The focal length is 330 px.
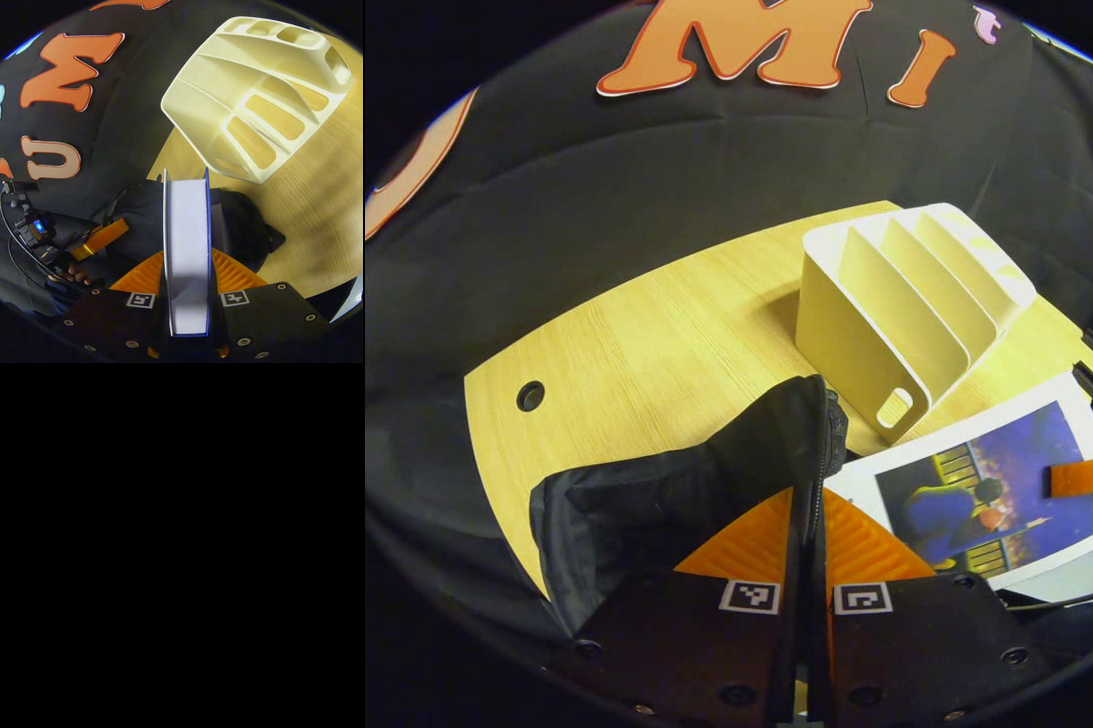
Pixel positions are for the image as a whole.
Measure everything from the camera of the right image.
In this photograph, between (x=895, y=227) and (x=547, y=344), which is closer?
(x=895, y=227)

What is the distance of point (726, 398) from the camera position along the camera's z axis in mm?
436

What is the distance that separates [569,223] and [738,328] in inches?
13.40

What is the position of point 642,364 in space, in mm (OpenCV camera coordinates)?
(-133, 0, 484)

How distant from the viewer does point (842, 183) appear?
1.987ft

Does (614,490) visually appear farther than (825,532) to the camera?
Yes

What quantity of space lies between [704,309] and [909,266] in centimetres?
33.7

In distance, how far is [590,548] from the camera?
0.920ft

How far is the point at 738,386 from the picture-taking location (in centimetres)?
44.5

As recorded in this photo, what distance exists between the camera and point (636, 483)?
32.6 centimetres

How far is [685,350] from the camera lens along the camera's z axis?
49.3 centimetres

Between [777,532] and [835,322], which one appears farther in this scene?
[835,322]

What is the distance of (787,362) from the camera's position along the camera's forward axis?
46.3 cm

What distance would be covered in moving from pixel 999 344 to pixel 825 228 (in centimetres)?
43.7

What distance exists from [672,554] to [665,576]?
0.269 meters

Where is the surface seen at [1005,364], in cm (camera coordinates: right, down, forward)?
(49.3, -0.2, 42.7)

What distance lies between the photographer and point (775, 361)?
1.529 ft
